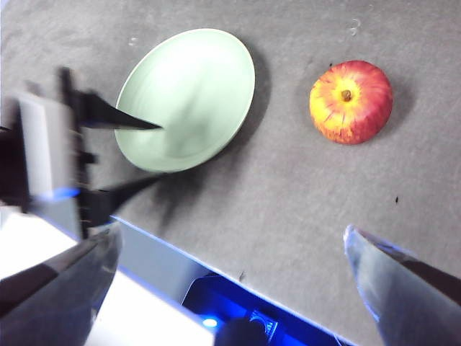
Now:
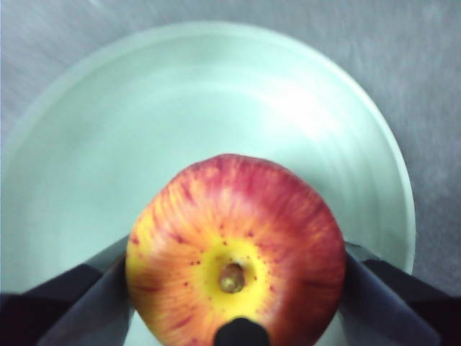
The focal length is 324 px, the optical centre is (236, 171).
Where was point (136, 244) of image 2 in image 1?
moved
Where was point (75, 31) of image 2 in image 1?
[126, 60]
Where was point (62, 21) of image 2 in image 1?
[120, 58]
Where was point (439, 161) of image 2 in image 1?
[275, 56]
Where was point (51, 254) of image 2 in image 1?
[138, 140]
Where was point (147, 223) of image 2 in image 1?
moved
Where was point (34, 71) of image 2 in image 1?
[114, 82]
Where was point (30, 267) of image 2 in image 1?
[131, 144]
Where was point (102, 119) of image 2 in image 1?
[145, 89]
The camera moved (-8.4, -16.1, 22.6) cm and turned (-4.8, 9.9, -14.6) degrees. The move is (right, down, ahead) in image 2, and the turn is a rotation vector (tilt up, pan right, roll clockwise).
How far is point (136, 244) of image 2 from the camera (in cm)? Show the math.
In image 1: it moved, so can't triangulate
Depth ~ 9.6 cm
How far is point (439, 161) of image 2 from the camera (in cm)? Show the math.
In image 1: (275, 56)
Lens distortion: small
With the camera's turn undone = (275, 56) rotated by (4.8, -9.9, 14.6) degrees = (251, 33)
Shift in x = 251 - 439 = -188 px
Pixels from centre = 251 - 236 = 15 px
Depth = (focal length * move right - pixels from centre * move ahead) / shift = (324 * (-8.4) - 15 * 22.6) / (-188) = (-2721.6 - 339) / (-188) = -3060.6 / (-188) = 16.3 cm
